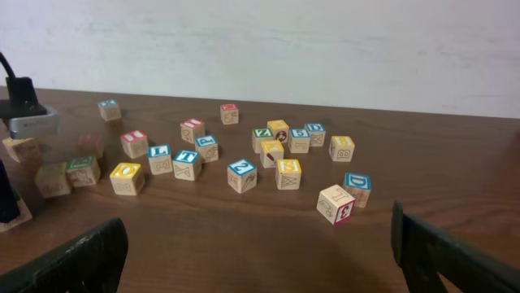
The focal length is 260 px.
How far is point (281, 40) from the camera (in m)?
0.541
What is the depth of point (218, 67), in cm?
57.9
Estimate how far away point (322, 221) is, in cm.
31.1
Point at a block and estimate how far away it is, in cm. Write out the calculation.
Pixel: (335, 207)
Edges: (320, 192), (349, 215)
Span in pixels = √((349 − 320)² + (215 − 192)²) = 37 px
True span ≈ 4.3 cm
Depth = focal length × true span / span in pixels = 260 × 4.3 / 37 = 30.2 cm
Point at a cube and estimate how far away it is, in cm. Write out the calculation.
Pixel: (127, 176)
Edges: (127, 163), (127, 194)
Span in pixels = 194 − 163 = 31 px
True span ≈ 4.1 cm
Depth = focal length × true span / span in pixels = 260 × 4.1 / 31 = 34.4 cm
